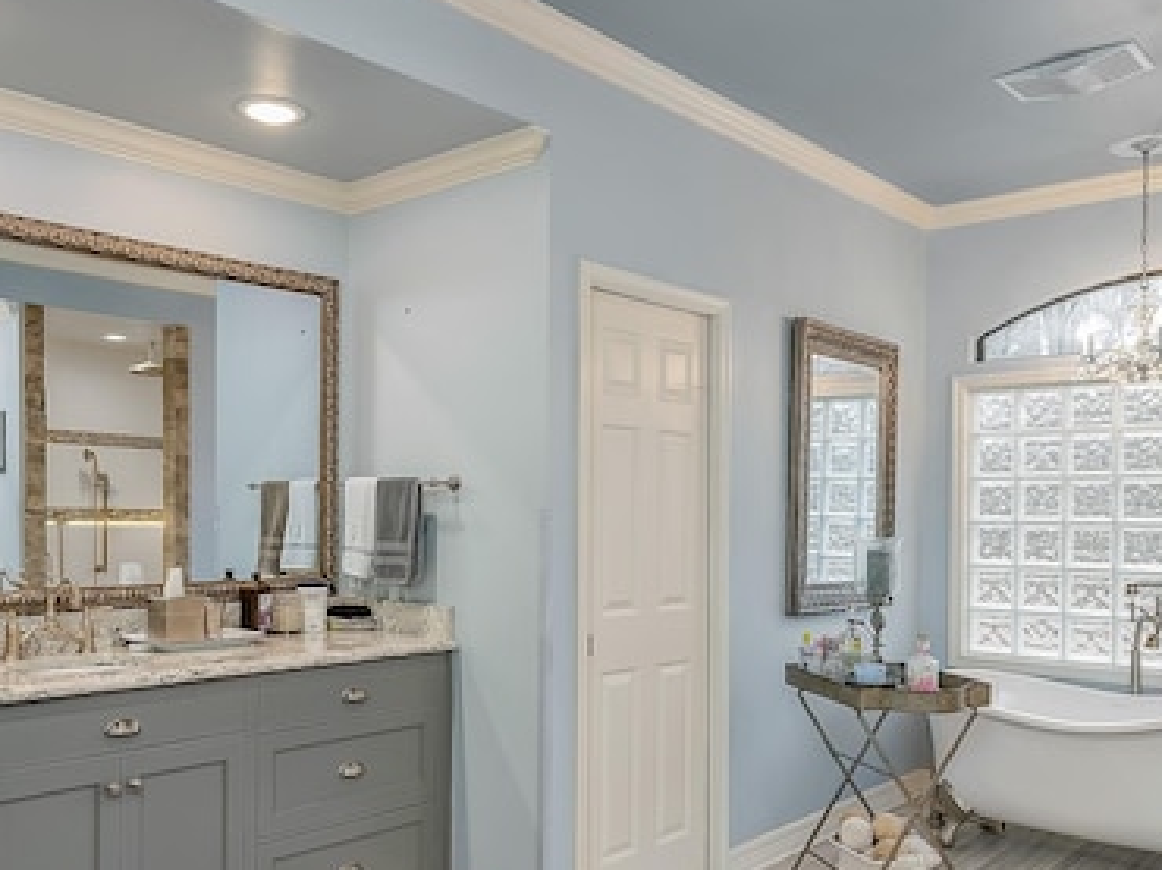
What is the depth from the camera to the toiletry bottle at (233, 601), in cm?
346.5
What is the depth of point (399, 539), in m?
3.451
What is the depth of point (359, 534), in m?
3.545
